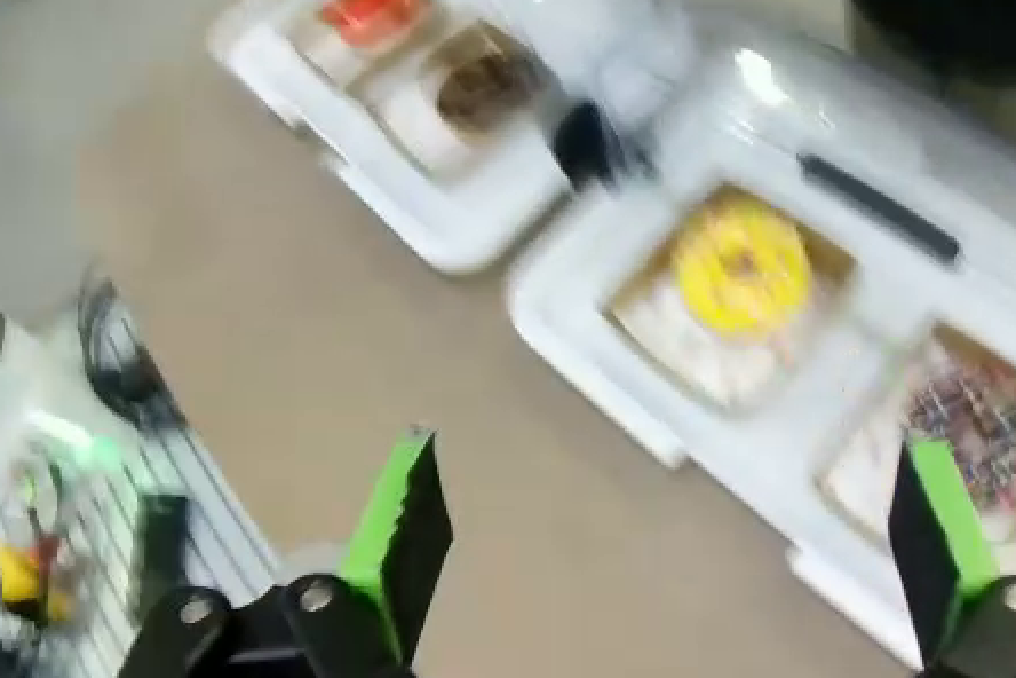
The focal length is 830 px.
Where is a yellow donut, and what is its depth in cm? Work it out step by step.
Pixel: (744, 271)
Edges: (680, 290), (804, 249)
Size in the image = sqrt((804 - 680)^2 + (290 - 249)^2) = 131 px
Actual size: about 9.2 cm
Depth = focal length * actual size / size in the image = 830 * 9.2 / 131 = 58.3 cm
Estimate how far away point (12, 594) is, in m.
0.636
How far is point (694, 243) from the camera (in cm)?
59.5
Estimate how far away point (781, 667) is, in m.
0.461
